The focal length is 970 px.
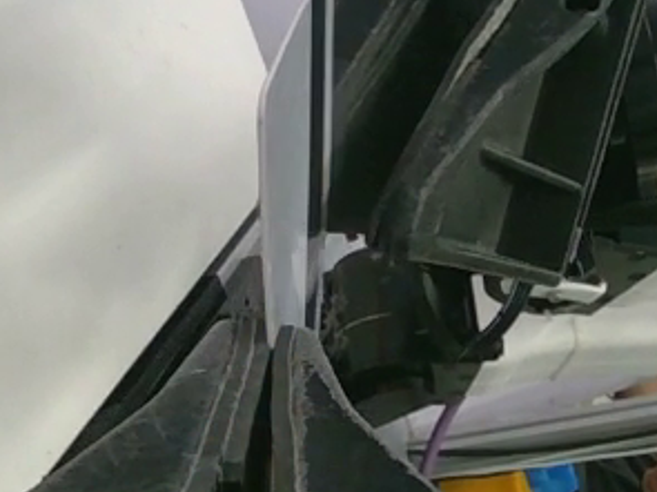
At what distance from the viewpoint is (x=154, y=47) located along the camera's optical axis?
57.3cm

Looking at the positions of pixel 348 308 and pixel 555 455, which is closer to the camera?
pixel 348 308

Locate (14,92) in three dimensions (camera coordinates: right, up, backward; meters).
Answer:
(-0.141, 0.069, -0.428)

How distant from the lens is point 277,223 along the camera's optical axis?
0.143 m

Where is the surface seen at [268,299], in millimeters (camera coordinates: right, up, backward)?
(-9, -8, -142)

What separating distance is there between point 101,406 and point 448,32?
0.276m

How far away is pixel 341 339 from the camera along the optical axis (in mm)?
477

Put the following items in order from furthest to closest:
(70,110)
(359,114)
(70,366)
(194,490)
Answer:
(70,110), (70,366), (359,114), (194,490)

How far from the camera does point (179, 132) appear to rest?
0.578m

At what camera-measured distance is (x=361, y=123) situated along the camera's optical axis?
0.660 ft

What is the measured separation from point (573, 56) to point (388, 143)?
50 mm

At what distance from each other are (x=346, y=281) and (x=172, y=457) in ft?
1.308

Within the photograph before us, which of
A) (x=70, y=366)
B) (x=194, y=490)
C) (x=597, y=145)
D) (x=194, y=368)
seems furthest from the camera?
(x=70, y=366)

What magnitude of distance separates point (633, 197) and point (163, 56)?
0.327 m

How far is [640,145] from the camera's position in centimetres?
31.4

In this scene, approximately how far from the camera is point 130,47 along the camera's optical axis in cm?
54.0

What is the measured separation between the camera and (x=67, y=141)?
18.03 inches

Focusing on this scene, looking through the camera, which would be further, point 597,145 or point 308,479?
point 597,145

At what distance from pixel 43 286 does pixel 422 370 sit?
17.9cm

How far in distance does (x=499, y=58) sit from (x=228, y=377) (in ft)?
0.345

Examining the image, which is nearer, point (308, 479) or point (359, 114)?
point (308, 479)

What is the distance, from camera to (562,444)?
813 mm

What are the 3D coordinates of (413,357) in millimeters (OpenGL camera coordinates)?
(40, -53, -460)
